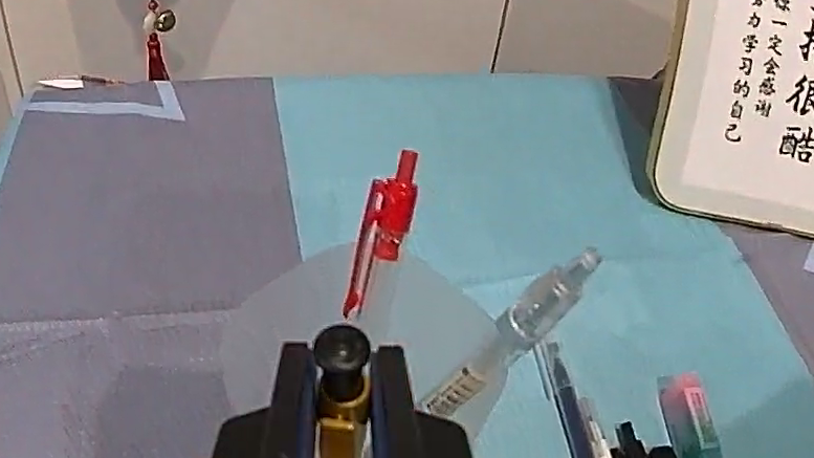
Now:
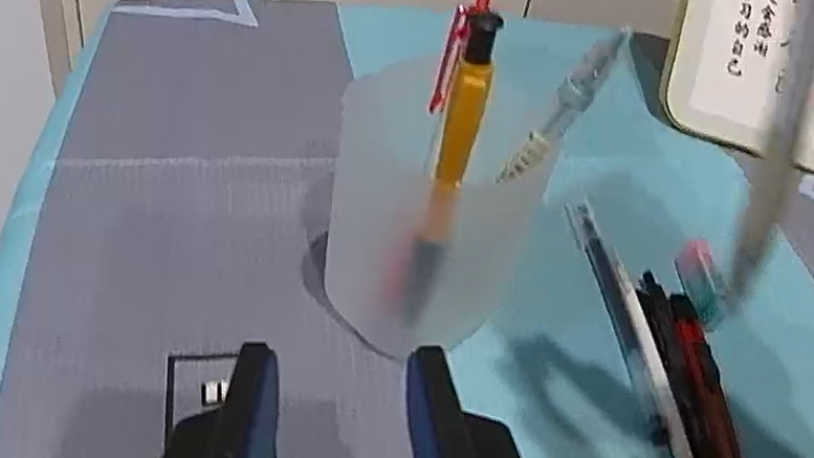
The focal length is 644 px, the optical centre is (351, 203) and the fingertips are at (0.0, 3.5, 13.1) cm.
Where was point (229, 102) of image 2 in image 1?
[146, 228]
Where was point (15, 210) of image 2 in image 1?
out of view
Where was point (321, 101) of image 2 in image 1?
[252, 215]
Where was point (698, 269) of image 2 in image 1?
[685, 416]
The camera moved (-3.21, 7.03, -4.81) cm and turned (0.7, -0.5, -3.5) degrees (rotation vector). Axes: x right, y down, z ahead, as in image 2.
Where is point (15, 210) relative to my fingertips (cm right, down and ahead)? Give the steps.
Match in image 1: out of view, so can't triangulate
Depth ~ 28.3 cm
Right of the camera ~ -16.4 cm
Down from the camera ~ 0.3 cm
Offset = (right, down, depth) - fingertips = (-16.4, 0.3, 28.3) - (0.0, 3.5, 13.1) = (-16.4, -3.2, 15.2) cm
Would closing now pinch that exact spot? no
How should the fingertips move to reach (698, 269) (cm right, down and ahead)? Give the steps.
Match in image 1: (685, 416)
Lens distortion: too large to triangulate
Depth ~ 29.0 cm
Right of the camera ~ 17.5 cm
Down from the camera ~ 3.4 cm
Offset = (right, down, depth) - fingertips = (17.5, 3.4, 29.0) - (0.0, 3.5, 13.1) = (17.5, -0.1, 15.9) cm
Would closing now pinch that exact spot? no
